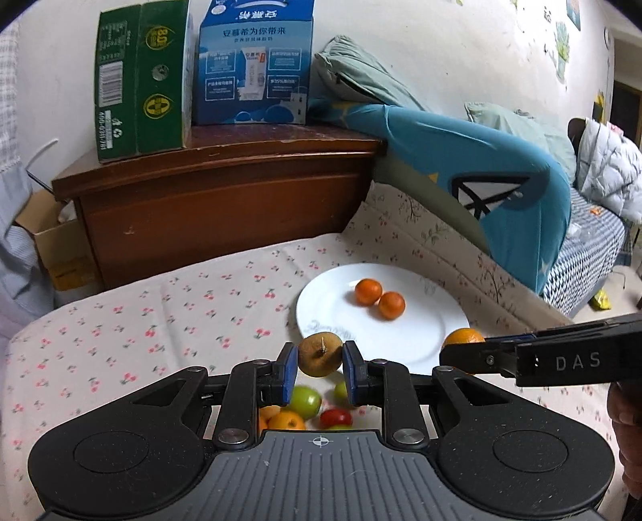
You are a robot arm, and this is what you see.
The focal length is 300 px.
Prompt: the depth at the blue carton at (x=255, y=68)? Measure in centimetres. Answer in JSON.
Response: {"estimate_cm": 48.7}

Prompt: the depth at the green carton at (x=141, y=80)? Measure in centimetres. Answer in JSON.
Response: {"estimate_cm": 24.1}

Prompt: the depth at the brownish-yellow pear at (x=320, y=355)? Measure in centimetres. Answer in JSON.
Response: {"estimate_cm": 15.0}

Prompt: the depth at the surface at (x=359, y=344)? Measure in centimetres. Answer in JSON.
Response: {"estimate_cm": 31.2}

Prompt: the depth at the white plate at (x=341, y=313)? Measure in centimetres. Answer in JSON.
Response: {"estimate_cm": 34.9}

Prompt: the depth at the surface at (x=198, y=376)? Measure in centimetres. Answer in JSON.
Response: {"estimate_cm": 9.1}

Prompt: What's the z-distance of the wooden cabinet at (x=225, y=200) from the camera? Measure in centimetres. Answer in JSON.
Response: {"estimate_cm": 39.3}

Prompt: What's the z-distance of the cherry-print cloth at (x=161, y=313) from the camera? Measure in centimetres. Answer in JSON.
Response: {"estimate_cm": 31.9}

